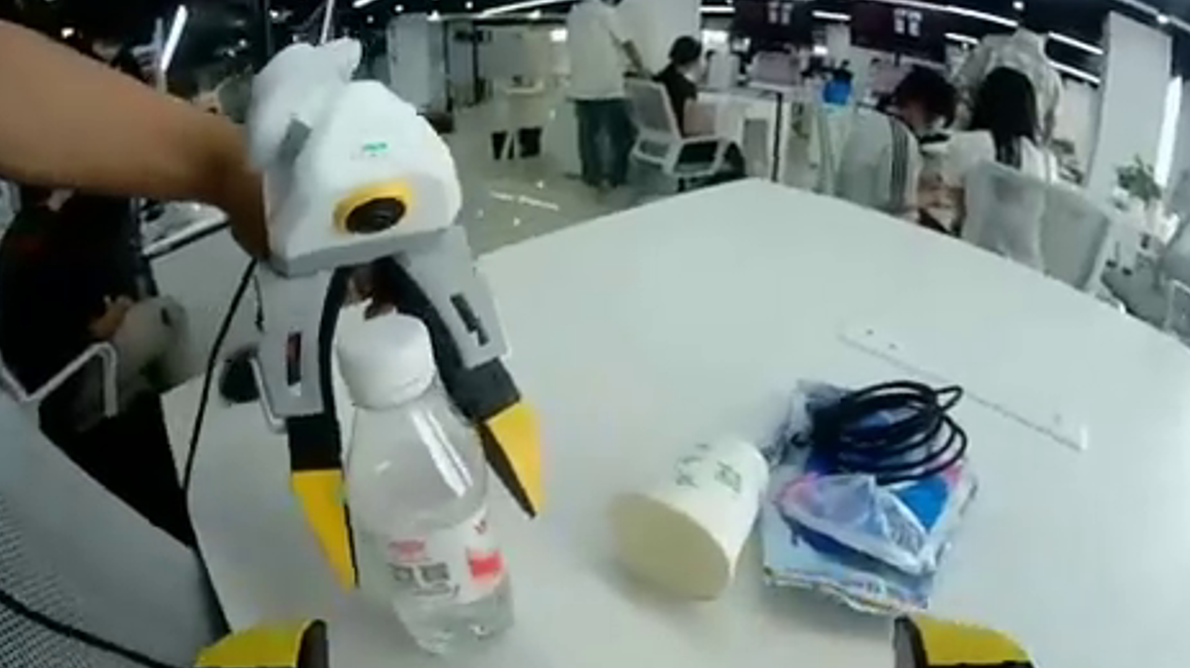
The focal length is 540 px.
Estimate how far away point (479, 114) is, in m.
5.056
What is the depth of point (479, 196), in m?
3.775
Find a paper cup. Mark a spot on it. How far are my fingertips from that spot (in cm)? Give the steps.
Where the fingertips would meet: pixel (652, 612), depth ≈ 12.8 cm
Paper cup: pixel (684, 530), depth ≈ 25.5 cm
Forward = object depth − fingertip depth = 25.5 − 12.8 = 12.7 cm
Right of the fingertips ≈ 2.6 cm
Down from the fingertips ≈ 1.2 cm
Total distance = √(forward² + right² + down²) = √(12.7² + 2.6² + 1.2²) = 13.0 cm
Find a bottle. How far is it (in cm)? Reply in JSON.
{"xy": [415, 468], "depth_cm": 17.5}
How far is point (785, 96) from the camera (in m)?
3.095
